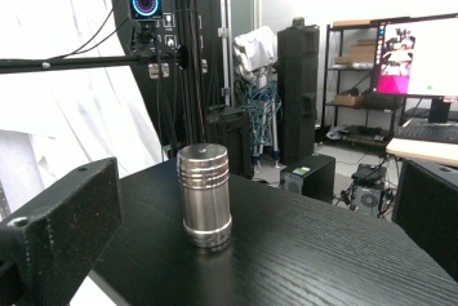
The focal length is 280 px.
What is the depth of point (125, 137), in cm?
187.7
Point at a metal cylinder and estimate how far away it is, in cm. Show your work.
Location: (203, 164)
Edges: (201, 143), (207, 246)
Size in pixels = √((207 − 201)² + (246 − 143)²) = 103 px
Real size ≈ 8.5 cm
Distance = focal length × real size ÷ size in pixels = 280 × 8.5 ÷ 103 = 23.1 cm
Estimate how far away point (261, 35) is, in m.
2.78
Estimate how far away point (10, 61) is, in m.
0.91
